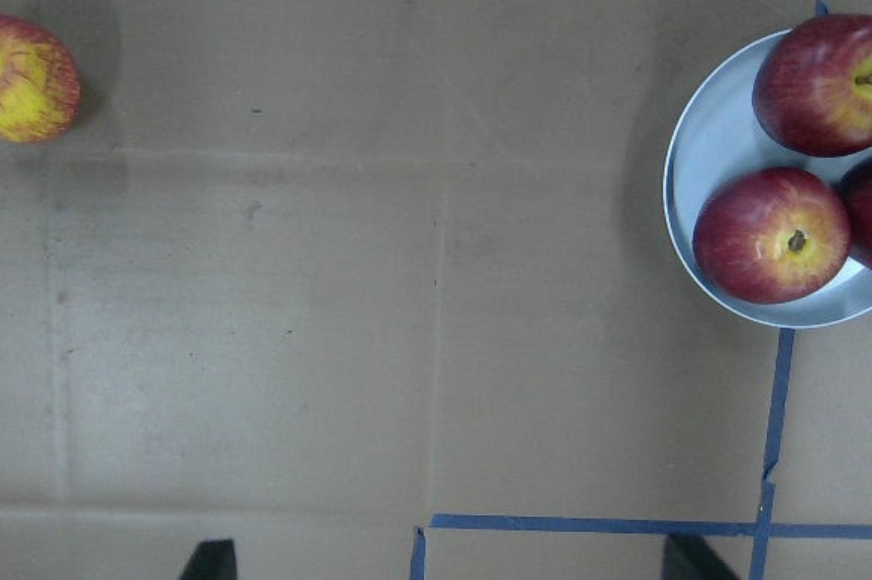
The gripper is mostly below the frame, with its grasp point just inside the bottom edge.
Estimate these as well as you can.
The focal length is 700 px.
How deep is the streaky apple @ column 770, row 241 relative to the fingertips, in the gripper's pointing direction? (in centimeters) 23.1 centimetres from the fingertips.
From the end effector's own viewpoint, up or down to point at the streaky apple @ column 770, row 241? Up, in the camera frame.
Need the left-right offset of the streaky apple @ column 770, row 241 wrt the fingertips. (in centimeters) Roughly 19.5 centimetres to the right for the streaky apple @ column 770, row 241.
